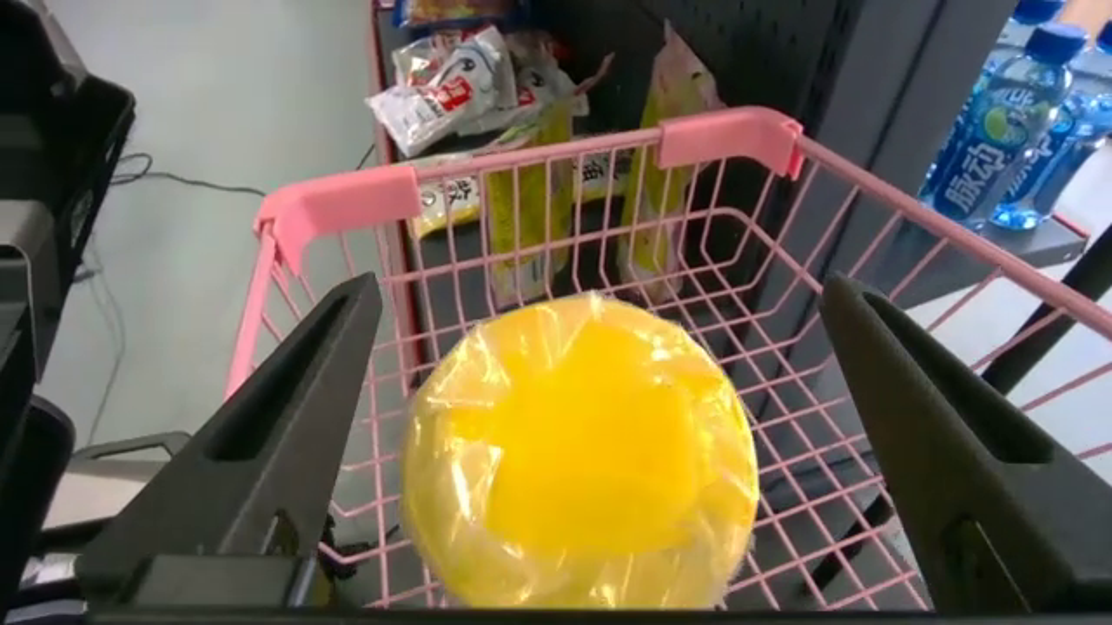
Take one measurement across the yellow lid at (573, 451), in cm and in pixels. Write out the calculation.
Actual size ≈ 6.6 cm
Edges: (405, 451), (753, 451)
Size in the image = 753 − 405 = 348 px
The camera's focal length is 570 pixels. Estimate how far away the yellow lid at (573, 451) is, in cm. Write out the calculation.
Depth = focal length × actual size ÷ size in the image = 570 × 6.6 ÷ 348 = 10.8 cm
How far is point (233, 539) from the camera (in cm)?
6.5
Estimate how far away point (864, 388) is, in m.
0.10
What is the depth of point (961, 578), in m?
0.08
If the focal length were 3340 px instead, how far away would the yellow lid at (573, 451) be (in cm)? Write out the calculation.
Depth = focal length × actual size ÷ size in the image = 3340 × 6.6 ÷ 348 = 63.3 cm
